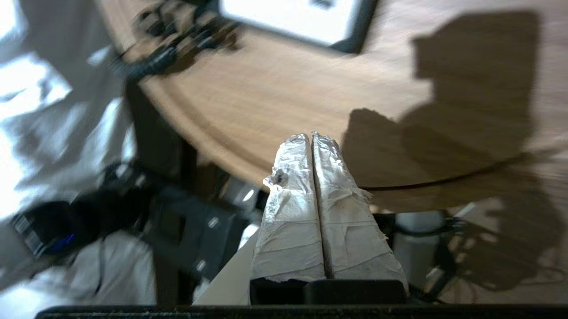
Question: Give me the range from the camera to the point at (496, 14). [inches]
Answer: It's 5.5 in away.

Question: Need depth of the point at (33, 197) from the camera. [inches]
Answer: It's about 21.4 in away.

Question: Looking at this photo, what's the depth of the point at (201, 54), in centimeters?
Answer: Close to 21.1 cm.

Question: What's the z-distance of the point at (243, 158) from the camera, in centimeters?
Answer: About 23.1 cm from the camera.

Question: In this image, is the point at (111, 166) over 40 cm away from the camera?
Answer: Yes

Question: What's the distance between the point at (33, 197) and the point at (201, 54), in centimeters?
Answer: Around 55.8 cm.

